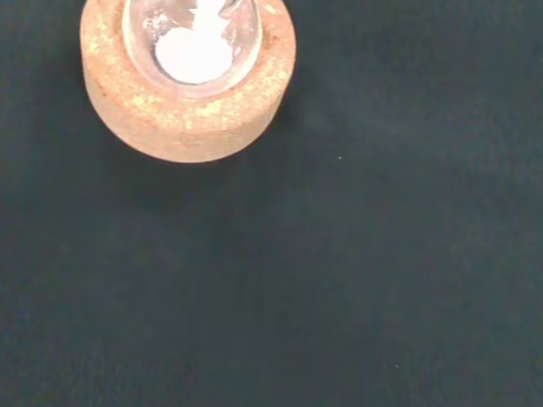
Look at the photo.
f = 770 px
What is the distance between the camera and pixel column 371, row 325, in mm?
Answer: roughly 292 millimeters
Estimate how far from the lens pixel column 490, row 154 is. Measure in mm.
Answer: roughly 324 millimeters
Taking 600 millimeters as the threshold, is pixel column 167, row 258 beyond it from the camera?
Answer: no
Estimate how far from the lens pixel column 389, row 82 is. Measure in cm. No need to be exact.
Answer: roughly 33 centimeters
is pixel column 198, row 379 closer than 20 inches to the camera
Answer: yes
